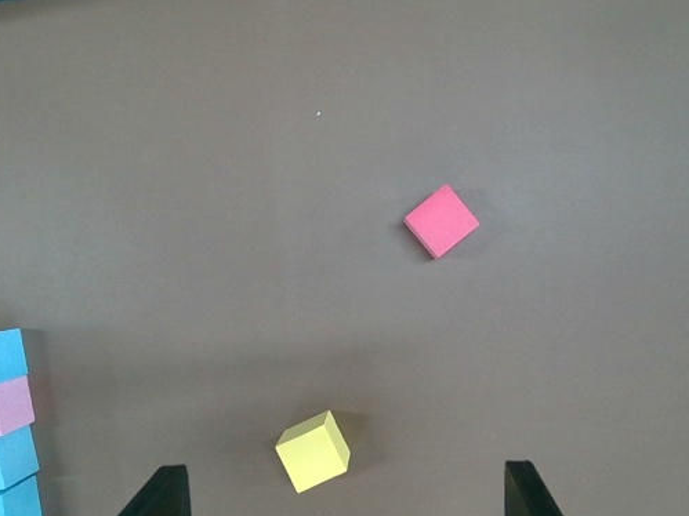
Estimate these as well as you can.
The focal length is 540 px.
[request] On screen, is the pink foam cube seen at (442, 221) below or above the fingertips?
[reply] Above
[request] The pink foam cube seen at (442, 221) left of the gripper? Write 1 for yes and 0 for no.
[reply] 0
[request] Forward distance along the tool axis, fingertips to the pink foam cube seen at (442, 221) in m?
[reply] About 0.436 metres
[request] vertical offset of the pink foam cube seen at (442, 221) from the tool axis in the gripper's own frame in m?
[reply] 0.072 metres up
